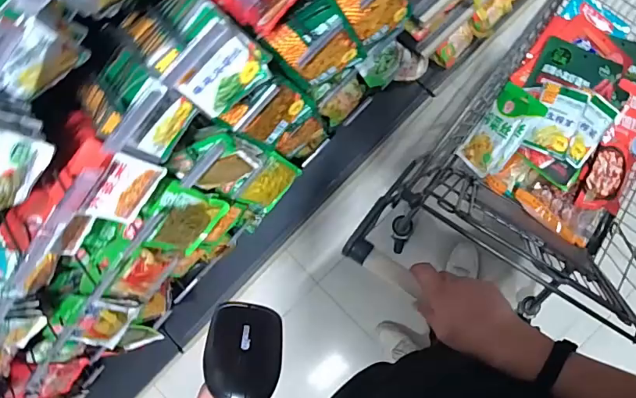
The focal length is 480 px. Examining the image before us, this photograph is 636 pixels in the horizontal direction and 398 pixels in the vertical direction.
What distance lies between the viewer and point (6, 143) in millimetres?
454

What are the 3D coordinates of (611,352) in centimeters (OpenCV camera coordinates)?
(96.7, 53.3, 133.3)

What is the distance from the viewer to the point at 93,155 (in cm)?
60.3

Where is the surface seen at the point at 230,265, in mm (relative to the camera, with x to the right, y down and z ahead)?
(-291, 218, 1559)

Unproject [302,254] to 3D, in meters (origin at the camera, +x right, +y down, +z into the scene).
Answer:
(-0.053, 0.188, 1.621)

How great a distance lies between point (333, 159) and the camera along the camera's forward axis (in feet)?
4.99

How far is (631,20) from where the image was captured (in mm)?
955

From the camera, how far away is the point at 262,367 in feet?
1.23

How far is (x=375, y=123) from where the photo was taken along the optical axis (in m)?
1.48

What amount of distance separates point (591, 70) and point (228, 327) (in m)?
0.89

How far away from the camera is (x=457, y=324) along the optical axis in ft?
1.78

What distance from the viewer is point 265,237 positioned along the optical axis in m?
1.53

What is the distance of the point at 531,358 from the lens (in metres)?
0.48
